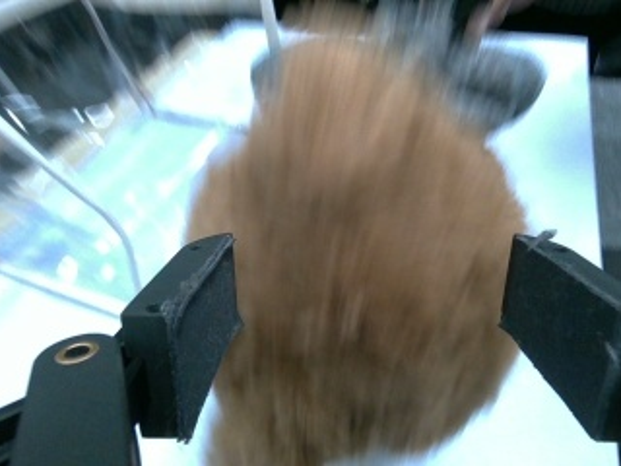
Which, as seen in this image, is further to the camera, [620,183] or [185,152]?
[620,183]

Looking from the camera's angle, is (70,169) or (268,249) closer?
(268,249)

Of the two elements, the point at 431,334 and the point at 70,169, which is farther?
the point at 70,169

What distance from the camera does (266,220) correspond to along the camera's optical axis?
0.437ft

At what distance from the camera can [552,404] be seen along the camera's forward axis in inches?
9.60

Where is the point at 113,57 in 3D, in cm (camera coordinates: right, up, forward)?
(-20.9, 18.7, 45.9)

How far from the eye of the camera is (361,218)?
127mm

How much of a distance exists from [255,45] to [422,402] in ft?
1.949

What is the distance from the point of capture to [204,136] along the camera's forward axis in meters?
0.478

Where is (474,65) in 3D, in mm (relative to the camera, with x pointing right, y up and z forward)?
(83, 84, 207)

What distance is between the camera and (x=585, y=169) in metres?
0.368

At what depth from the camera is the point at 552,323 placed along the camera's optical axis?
8.1 centimetres

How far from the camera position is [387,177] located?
12.8 cm

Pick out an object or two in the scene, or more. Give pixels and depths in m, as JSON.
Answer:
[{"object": "brown plush toy", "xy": [359, 282], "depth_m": 0.127}]

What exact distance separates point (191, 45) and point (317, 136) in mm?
589

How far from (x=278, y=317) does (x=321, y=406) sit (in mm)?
35

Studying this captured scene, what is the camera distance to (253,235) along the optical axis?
128mm

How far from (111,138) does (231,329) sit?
18.65 inches
